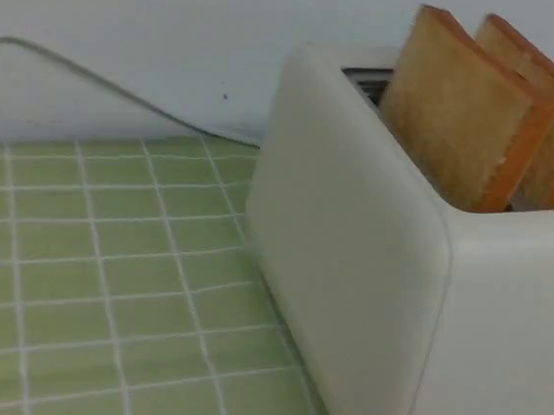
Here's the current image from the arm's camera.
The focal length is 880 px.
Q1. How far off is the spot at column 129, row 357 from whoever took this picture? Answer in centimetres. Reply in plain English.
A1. The distance between the lens and the spot at column 129, row 357 is 51.6 centimetres.

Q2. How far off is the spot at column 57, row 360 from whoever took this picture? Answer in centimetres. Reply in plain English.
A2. The distance between the lens and the spot at column 57, row 360 is 50.7 centimetres.

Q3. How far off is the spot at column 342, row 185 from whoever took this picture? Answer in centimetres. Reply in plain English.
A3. The distance between the lens and the spot at column 342, row 185 is 45.5 centimetres.

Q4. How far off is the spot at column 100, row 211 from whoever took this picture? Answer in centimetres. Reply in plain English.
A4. The distance between the lens and the spot at column 100, row 211 is 63.6 centimetres.

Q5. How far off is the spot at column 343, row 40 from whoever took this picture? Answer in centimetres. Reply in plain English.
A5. The distance between the lens and the spot at column 343, row 40 is 73.0 centimetres.

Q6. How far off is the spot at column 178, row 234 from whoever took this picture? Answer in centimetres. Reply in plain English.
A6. The distance between the lens and the spot at column 178, row 234 is 62.6 centimetres.

